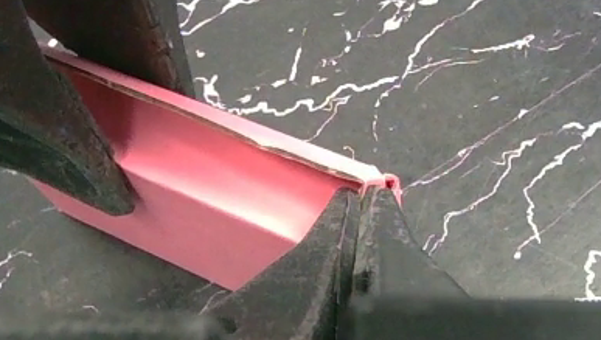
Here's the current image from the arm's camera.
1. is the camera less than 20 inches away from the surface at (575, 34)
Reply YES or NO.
YES.
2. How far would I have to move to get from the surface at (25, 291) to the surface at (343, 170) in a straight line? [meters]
About 0.146 meters.
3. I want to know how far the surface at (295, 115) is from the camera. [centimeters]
About 26.8 centimeters.
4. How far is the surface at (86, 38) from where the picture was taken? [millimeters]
About 177 millimeters.
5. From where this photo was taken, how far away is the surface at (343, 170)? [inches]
About 6.0 inches.
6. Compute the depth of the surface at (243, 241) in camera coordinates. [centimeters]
About 17.8 centimeters.
